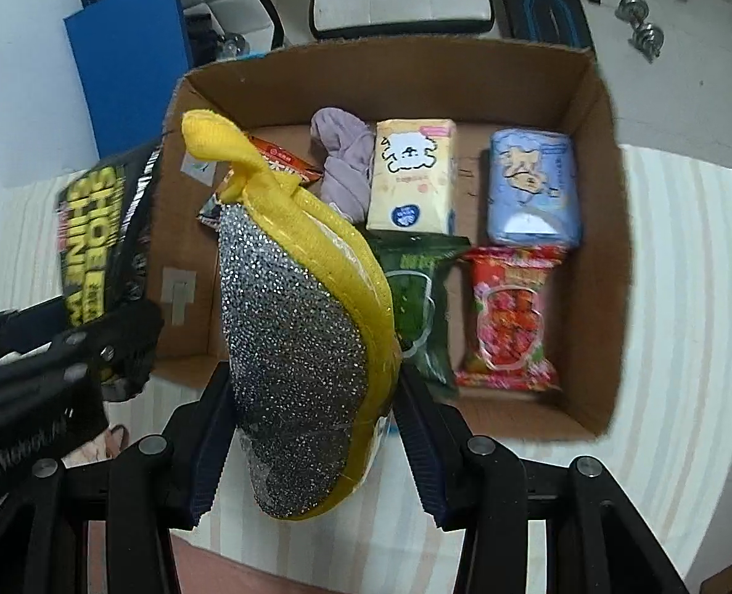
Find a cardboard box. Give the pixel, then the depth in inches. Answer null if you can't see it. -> <605, 201>, 8.1in
